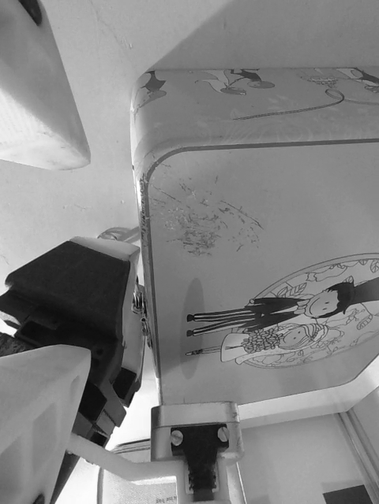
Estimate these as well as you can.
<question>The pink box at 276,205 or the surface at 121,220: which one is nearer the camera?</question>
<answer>the pink box at 276,205</answer>
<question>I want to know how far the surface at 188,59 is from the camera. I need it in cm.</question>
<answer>15.3 centimeters</answer>
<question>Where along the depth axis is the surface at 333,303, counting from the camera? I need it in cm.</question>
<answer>17.5 centimeters</answer>
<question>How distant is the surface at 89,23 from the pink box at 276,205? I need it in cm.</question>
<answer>11.6 centimeters</answer>
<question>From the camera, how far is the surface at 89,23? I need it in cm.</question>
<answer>13.7 centimeters</answer>
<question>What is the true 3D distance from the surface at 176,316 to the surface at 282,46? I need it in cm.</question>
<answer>14.7 centimeters</answer>
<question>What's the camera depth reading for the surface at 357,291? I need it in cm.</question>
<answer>17.0 centimeters</answer>
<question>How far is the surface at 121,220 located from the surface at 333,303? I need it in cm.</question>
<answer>14.5 centimeters</answer>
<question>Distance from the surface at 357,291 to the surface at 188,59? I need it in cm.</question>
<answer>15.1 centimeters</answer>
